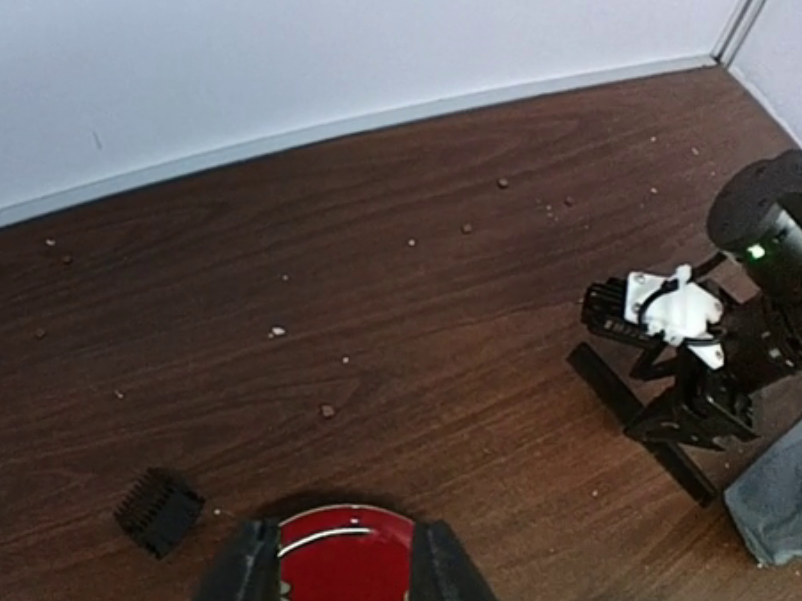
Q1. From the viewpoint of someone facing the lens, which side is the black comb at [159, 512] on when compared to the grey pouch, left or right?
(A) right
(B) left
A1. A

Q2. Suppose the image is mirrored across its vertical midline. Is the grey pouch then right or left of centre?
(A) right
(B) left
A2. B

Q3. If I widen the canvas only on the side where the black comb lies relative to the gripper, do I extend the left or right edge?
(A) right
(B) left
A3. B

